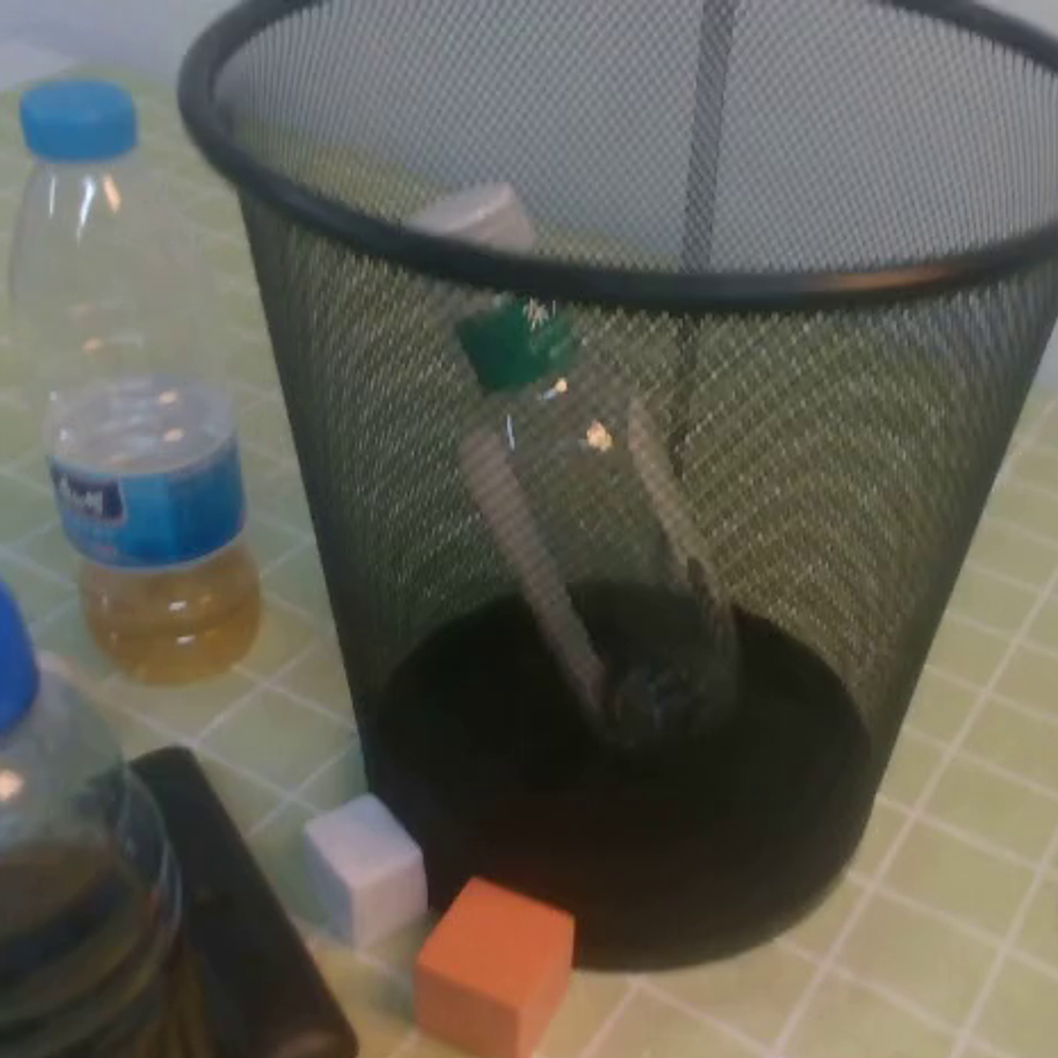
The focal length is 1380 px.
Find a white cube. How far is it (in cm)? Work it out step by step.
Position in the image: (367, 865)
Edges: (336, 810), (395, 928)
Apparent span = sqrt((395 - 336)**2 + (928 - 810)**2) = 132 px
True span ~ 4.3 cm
Depth = focal length * true span / apparent span = 1380 * 4.3 / 132 = 45.0 cm
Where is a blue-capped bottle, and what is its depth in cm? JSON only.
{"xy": [114, 308], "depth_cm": 42.4}
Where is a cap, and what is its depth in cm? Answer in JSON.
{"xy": [73, 119], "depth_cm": 40.2}
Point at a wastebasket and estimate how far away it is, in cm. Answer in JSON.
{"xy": [817, 215], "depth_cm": 45.7}
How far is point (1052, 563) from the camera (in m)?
0.655
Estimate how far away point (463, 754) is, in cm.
42.4
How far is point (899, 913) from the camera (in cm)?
48.5
